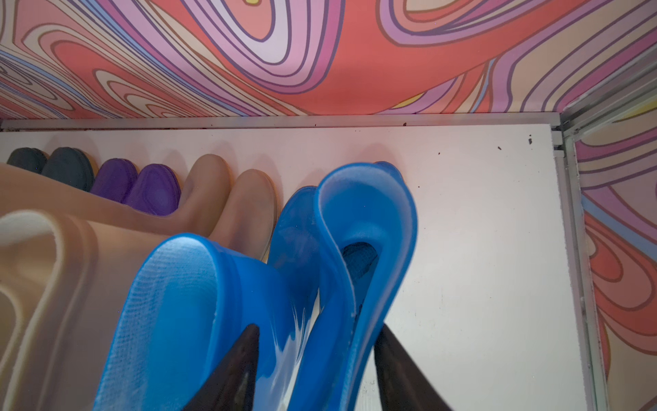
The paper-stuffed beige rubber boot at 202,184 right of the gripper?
No
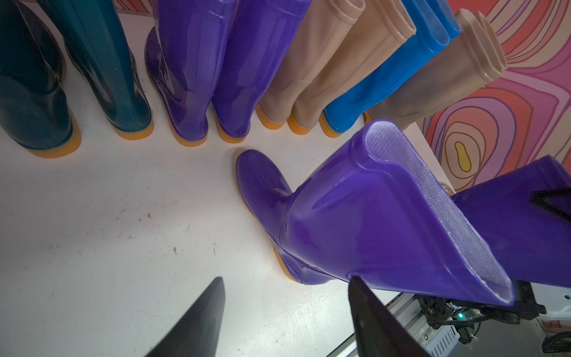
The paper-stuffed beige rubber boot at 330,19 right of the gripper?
Yes
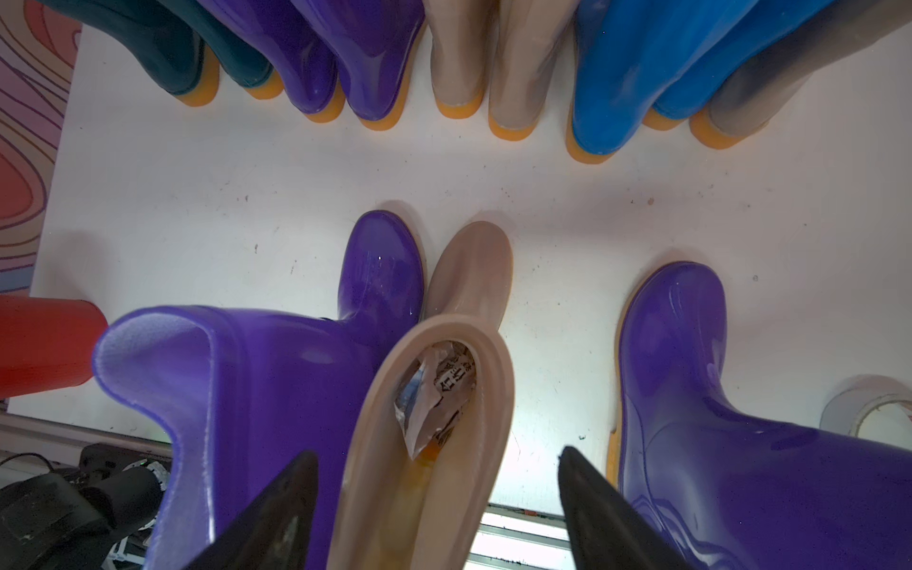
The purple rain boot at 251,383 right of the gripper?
No
